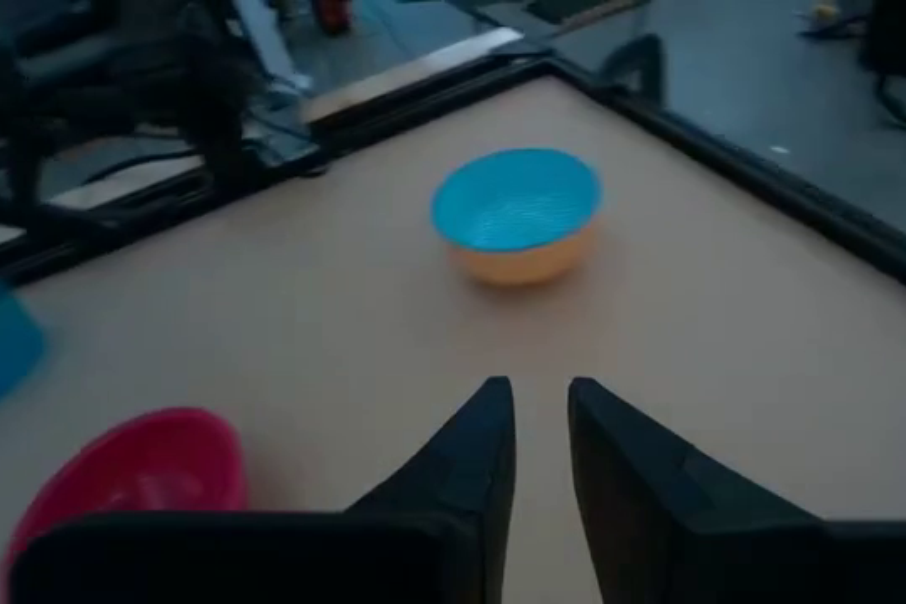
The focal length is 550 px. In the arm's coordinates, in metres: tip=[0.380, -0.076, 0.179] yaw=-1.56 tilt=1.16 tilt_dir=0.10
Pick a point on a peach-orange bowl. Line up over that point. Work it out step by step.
Peach-orange bowl: at (525, 259)
Where the gripper would land: below the picture
Error right in the picture ≈ -0.013 m
Error up in the picture ≈ 0.209 m
Picture right, in the arm's axes = (cos(yaw), sin(yaw)) = (cos(-1.56), sin(-1.56)) = (0.011, -1.000)
Picture up, in the arm's axes = (-sin(yaw), cos(yaw)) = (1.000, 0.011)
Move = error right · picture right + error up · picture up = -0.013 · (0.011, -1.000) + 0.209 · (1.000, 0.011) = (0.209, 0.015) m
Goal = tip + move = (0.380, -0.076) + (0.209, 0.015) = (0.589, -0.061) m
Length of the move = √(0.209² + 0.015²) = 0.210 m
Lined up before the move (within 0.02 m)? 0.210 ≥ 0.02, so no
